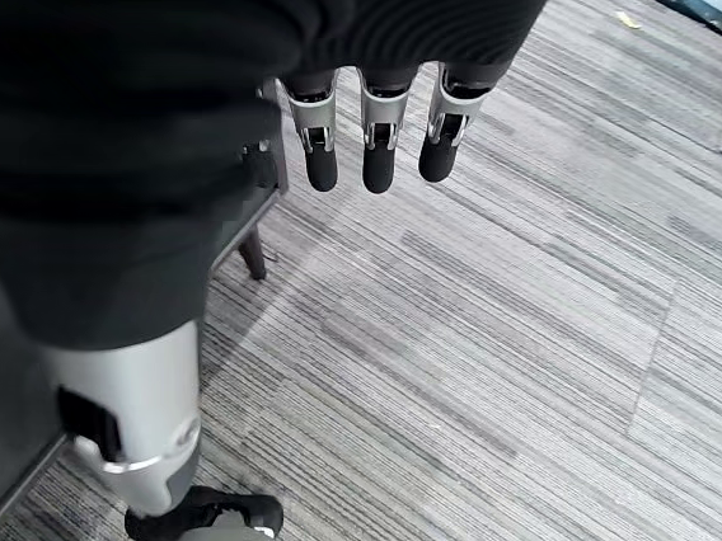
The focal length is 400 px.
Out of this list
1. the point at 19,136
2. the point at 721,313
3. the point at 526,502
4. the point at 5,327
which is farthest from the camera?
the point at 721,313

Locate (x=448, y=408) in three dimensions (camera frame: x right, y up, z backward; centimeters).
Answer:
(12.5, -20.0, -58.2)

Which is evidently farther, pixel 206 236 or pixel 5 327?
pixel 5 327

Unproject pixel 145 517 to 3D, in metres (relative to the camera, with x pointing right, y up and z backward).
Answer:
(-0.251, -0.287, -0.451)

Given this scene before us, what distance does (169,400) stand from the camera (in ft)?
0.244

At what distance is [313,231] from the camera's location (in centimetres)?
66.8

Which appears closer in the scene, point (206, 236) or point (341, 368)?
point (206, 236)

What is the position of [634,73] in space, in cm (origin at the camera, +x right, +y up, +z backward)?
(57.6, 41.7, -88.2)

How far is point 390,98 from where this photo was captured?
12.9 centimetres

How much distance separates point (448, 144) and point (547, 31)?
0.962 m

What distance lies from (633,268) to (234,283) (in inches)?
26.29

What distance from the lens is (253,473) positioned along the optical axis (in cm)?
51.8

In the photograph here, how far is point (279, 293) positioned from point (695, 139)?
873 mm

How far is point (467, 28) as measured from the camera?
74 millimetres

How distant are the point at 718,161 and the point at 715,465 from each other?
0.574 m

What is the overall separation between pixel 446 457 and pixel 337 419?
0.160 metres

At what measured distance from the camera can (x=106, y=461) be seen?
0.074 metres

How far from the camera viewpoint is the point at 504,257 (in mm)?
688

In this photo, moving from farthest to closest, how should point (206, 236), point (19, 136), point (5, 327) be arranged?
point (5, 327) > point (206, 236) > point (19, 136)

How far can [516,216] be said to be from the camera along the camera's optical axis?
0.722 metres

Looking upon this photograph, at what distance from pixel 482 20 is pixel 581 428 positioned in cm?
66.1

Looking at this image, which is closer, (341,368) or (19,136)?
(19,136)

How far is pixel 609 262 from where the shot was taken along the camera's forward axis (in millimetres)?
706
